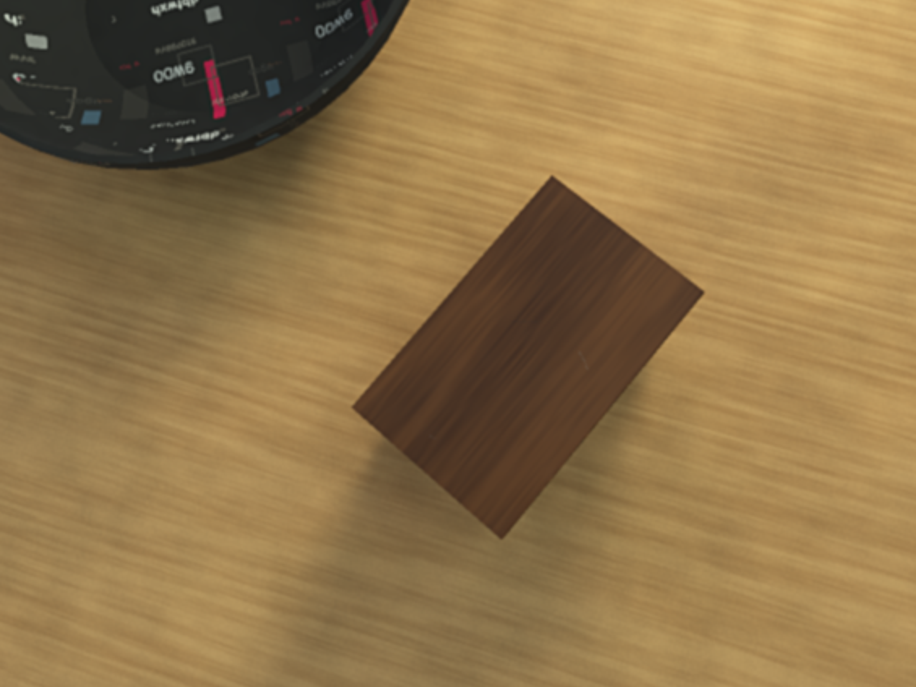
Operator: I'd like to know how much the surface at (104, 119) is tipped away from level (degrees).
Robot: 43
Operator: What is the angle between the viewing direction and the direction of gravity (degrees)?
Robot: 10
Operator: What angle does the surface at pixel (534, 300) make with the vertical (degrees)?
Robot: 90
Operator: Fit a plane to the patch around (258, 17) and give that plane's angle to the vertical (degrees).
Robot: 90
